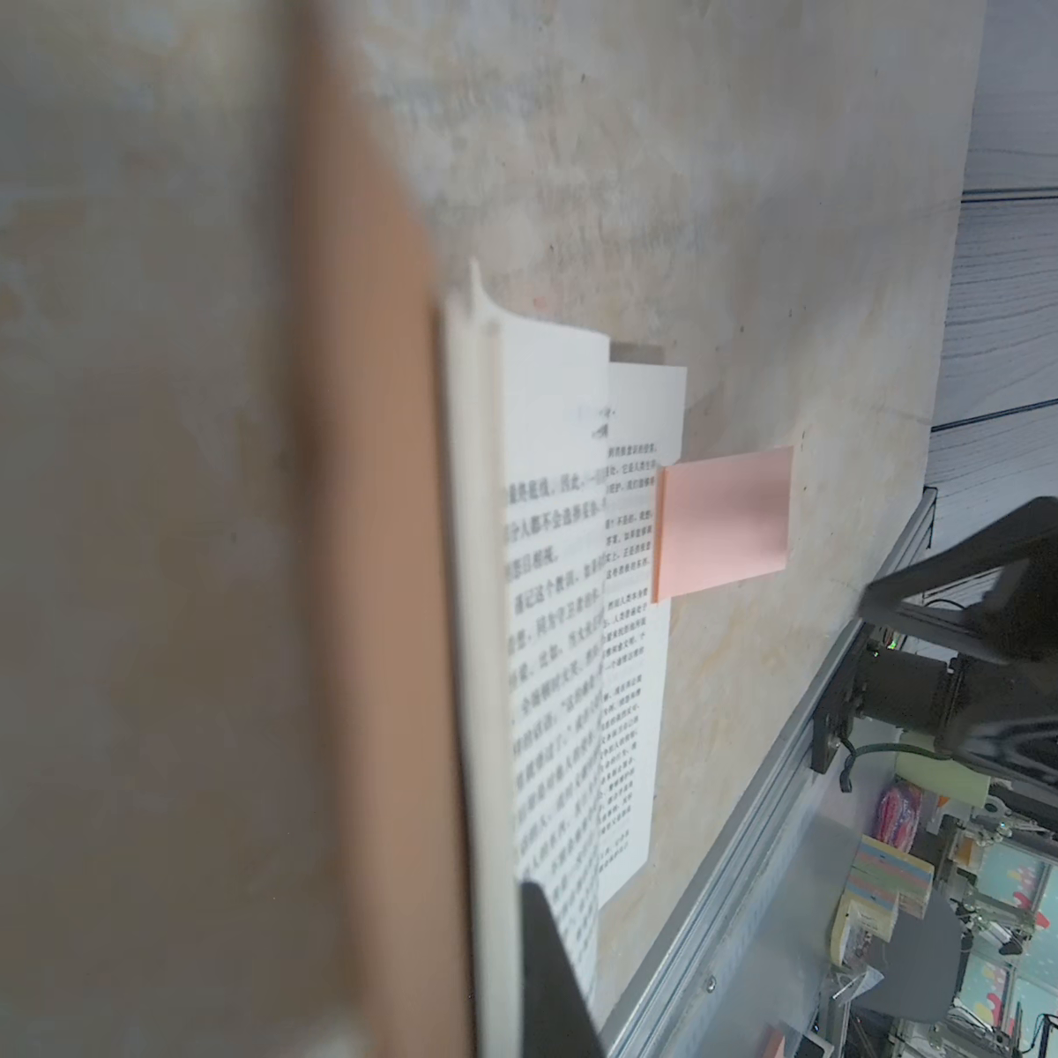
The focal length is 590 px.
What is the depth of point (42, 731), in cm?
10.3
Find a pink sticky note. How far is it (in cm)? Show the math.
Pixel: (723, 534)
Opposite edges: (721, 583), (726, 457)
Span in the image = √((726 - 721)² + (583 - 457)²) = 126 px
True span ≈ 4.8 cm
Distance from the camera = focal length · true span / span in the image = 590 · 4.8 / 126 = 22.5 cm
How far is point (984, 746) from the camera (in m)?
0.185
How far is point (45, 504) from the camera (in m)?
0.098
